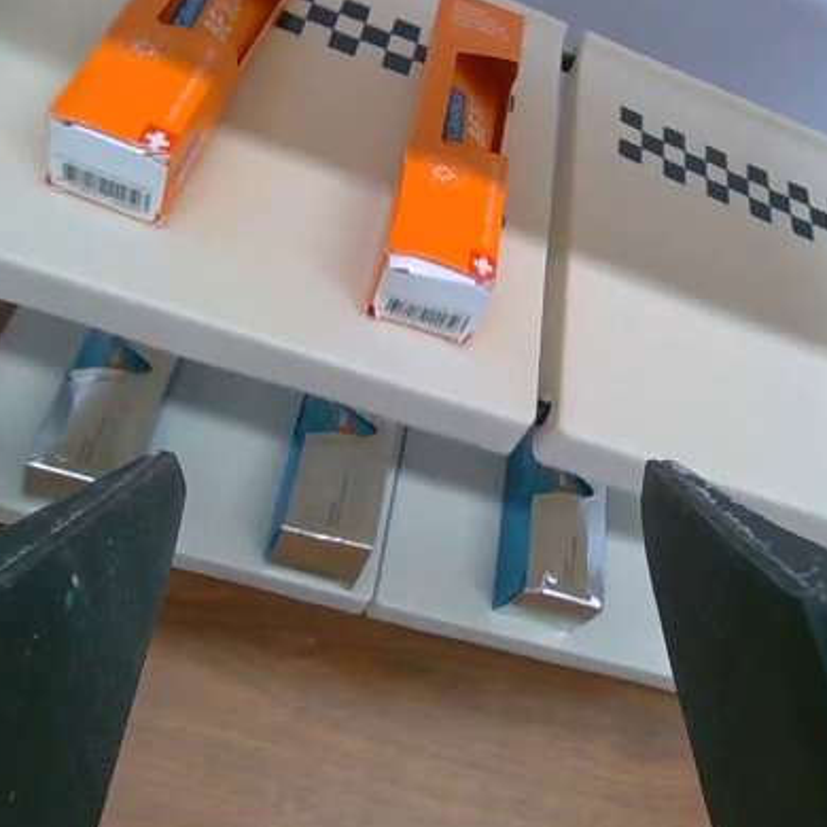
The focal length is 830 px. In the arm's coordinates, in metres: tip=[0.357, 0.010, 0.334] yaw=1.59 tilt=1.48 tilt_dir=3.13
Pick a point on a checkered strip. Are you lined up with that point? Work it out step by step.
Checkered strip: at (730, 183)
Going straight down, the gripper lands at: (211, 763)
Gap right in the image ≈ 0.182 m
Gap up in the image ≈ 0.230 m
Image right, in the arm's axes = (cos(yaw), sin(yaw)) = (cos(1.59), sin(1.59)) = (-0.019, 1.000)
Image up, in the arm's axes = (-sin(yaw), cos(yaw)) = (-1.000, -0.019)
Move = gap right × image right + gap up × image up = 0.182 × (-0.019, 1.000) + 0.230 × (-1.000, -0.019) = (-0.233, 0.178) m
Target = tip + move = (0.357, 0.010) + (-0.233, 0.178) = (0.124, 0.188) m
Distance to move = √((-0.233)² + 0.178²) = 0.293 m
Lined up (within 0.02 m)? 0.293 ≥ 0.02, so no
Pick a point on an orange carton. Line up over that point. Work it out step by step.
Orange carton: at (136, 115)
Going straight down, the gripper lands at: (211, 763)
Gap right in the image ≈ -0.074 m
Gap up in the image ≈ 0.130 m
Image right, in the arm's axes = (cos(yaw), sin(yaw)) = (cos(1.59), sin(1.59)) = (-0.019, 1.000)
Image up, in the arm's axes = (-sin(yaw), cos(yaw)) = (-1.000, -0.019)
Move = gap right × image right + gap up × image up = -0.074 × (-0.019, 1.000) + 0.130 × (-1.000, -0.019) = (-0.129, -0.076) m
Target = tip + move = (0.357, 0.010) + (-0.129, -0.076) = (0.228, -0.066) m
Distance to move = √((-0.129)² + (-0.076)²) = 0.150 m
Lined up already (within 0.02 m)? 0.150 ≥ 0.02, so no
